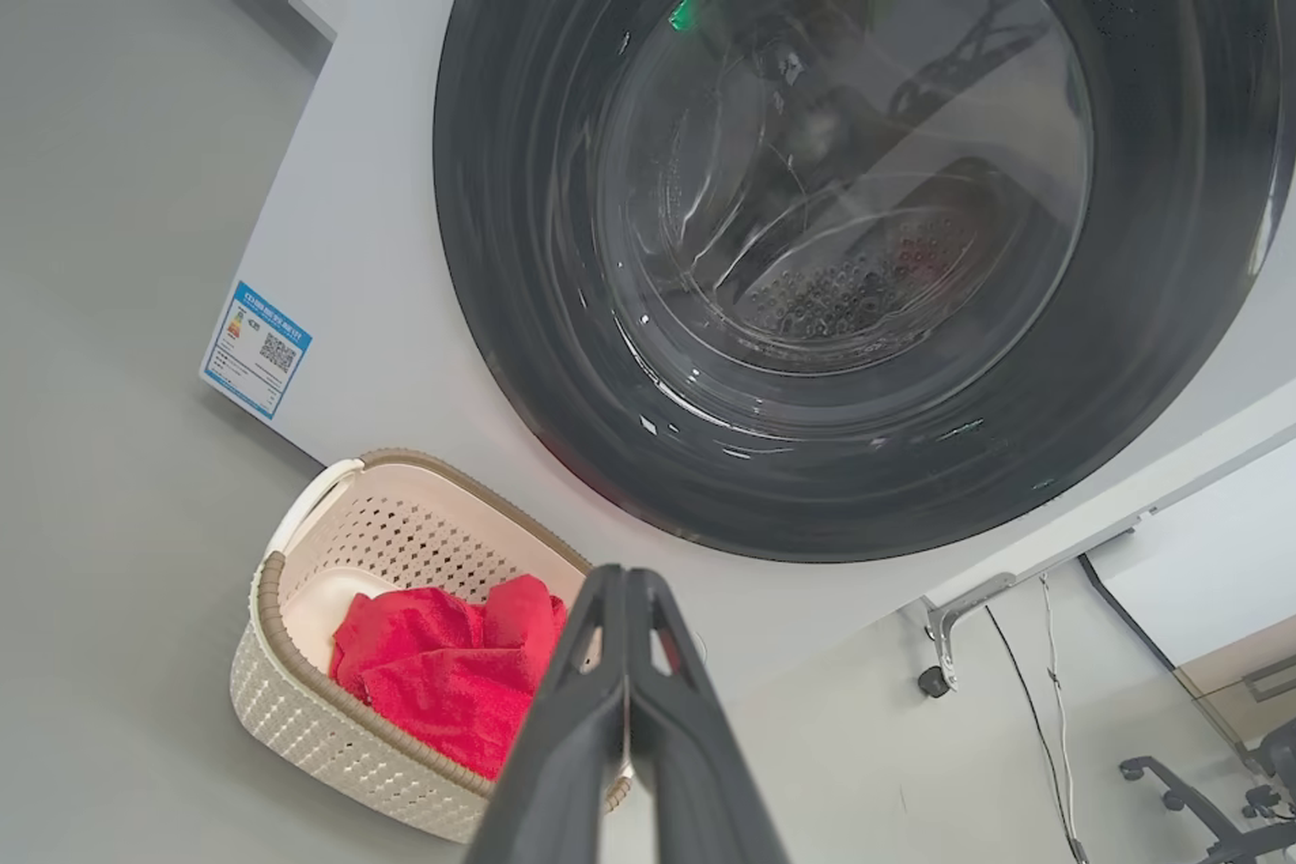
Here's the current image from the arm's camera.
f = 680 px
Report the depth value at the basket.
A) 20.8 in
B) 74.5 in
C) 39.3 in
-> A)
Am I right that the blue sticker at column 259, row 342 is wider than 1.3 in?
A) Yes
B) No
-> A)
